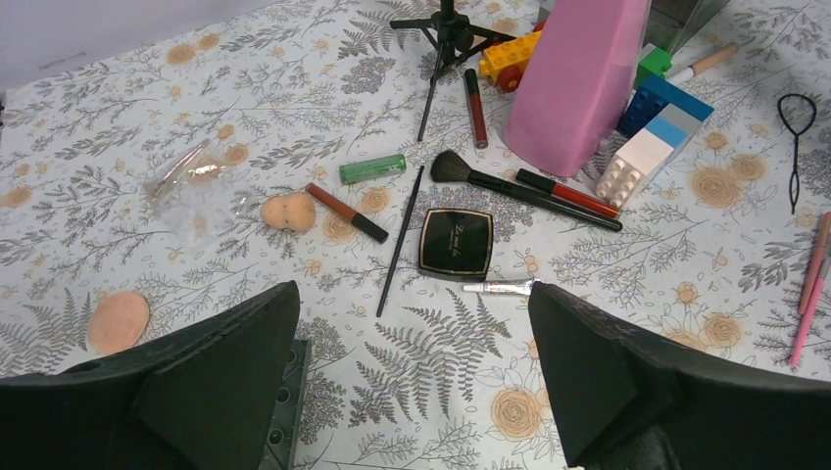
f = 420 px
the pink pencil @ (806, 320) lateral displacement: 32 cm to the right
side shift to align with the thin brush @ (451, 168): 4 cm to the right
